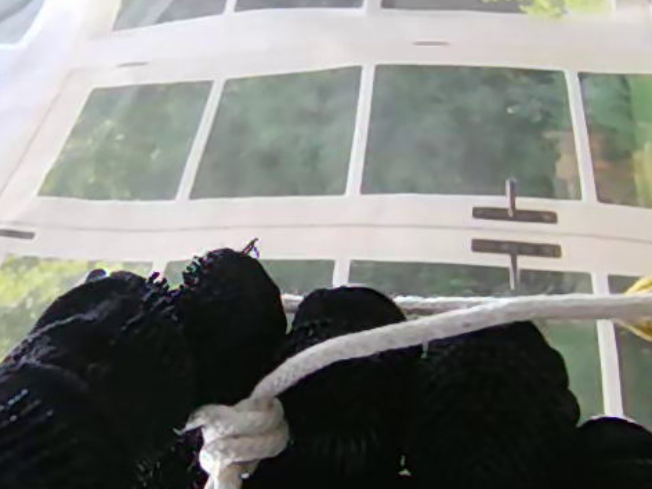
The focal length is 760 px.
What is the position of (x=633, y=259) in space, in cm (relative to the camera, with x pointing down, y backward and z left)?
(1.3, -62.5, -23.4)

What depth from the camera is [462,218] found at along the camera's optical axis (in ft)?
2.139

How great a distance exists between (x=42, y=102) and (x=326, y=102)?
0.308m

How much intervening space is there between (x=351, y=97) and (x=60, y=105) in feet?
1.010

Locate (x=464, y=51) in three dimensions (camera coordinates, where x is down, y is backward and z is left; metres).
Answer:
(-0.190, -0.798, -0.134)

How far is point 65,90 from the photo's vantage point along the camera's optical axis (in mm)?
806

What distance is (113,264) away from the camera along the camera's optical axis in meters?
0.642

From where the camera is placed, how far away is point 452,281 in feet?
2.005

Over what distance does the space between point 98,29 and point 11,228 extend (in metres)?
0.308

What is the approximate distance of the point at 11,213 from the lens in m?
0.692

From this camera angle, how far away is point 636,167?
68.9cm

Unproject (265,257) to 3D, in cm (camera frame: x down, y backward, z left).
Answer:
(1.2, -63.6, 5.2)

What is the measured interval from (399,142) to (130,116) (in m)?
0.275

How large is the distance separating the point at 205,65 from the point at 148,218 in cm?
21.8

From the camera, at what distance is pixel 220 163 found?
2.343ft

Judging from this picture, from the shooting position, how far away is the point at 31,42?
871 millimetres

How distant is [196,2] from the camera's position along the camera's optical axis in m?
0.892
